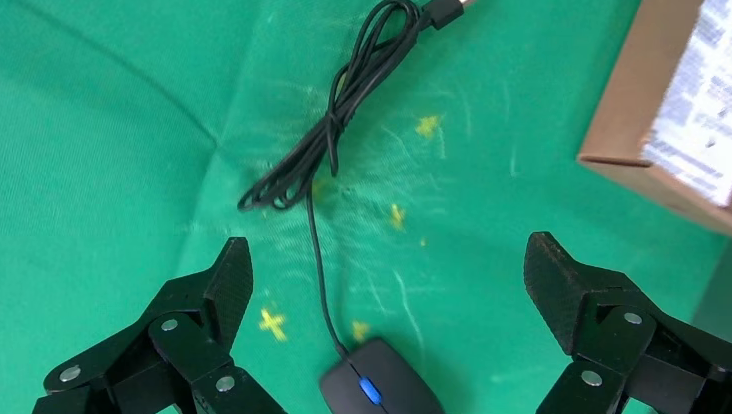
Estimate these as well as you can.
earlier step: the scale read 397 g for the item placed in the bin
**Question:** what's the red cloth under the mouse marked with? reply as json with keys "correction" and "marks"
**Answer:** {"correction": "the cloth is green, not red", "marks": "yellow marks, some shaped like crosses"}

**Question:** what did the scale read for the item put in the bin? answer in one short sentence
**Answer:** the scale read 397 g.

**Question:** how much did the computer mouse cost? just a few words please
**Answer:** can't tell from a photo

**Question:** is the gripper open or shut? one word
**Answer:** open

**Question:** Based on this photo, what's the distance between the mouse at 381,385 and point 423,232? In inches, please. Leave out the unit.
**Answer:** 4.1

